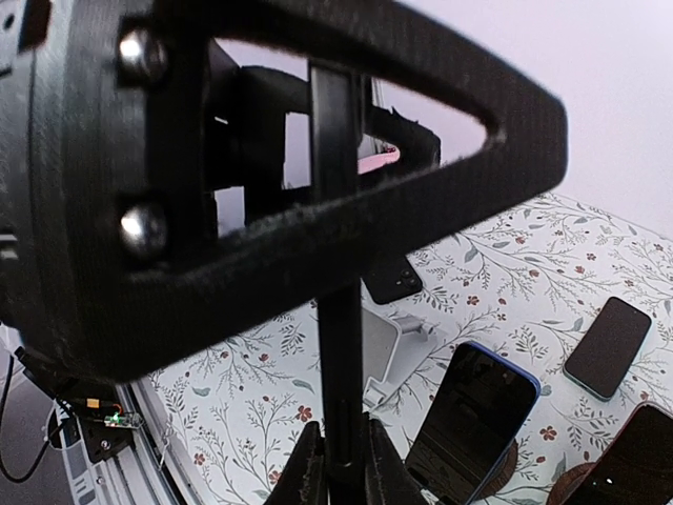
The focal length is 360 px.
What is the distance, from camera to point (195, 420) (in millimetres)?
365

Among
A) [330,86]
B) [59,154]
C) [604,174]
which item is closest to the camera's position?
[59,154]

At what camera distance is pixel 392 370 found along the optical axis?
1.245 ft

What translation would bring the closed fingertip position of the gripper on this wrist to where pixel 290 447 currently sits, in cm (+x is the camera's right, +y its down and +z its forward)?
(-5.0, 14.9, 23.3)

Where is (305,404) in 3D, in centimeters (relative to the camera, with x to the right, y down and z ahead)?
(-3.5, 16.8, 36.5)

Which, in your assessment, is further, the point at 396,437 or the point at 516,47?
the point at 516,47

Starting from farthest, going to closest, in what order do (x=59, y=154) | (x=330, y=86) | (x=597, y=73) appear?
(x=597, y=73) → (x=330, y=86) → (x=59, y=154)

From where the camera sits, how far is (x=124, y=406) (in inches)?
14.93

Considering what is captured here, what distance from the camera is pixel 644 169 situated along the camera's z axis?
421 millimetres

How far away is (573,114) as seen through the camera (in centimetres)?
47.9

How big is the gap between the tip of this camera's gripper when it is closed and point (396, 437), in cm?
26.7

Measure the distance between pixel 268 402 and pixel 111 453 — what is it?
21.5 cm

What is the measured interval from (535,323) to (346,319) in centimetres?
40.8

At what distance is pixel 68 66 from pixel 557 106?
6.8 centimetres

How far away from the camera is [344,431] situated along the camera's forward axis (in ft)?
0.23

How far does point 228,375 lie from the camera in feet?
1.35

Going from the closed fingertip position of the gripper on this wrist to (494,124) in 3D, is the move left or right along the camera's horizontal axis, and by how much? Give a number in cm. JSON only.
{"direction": "right", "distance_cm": 2.2}

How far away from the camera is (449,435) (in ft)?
0.81

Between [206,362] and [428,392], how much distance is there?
0.916 feet

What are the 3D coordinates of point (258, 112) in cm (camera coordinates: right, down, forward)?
(-2.9, -5.1, 12.3)

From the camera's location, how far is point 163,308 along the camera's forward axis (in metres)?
0.04

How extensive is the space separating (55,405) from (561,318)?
28.48 inches

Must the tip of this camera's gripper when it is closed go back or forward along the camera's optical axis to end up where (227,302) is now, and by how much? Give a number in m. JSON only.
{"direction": "back", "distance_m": 0.054}

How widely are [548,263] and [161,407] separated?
1.832ft

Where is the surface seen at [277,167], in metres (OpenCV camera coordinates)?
(-0.022, -0.030, 0.129)

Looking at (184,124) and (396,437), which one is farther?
(396,437)

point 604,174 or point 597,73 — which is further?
point 604,174
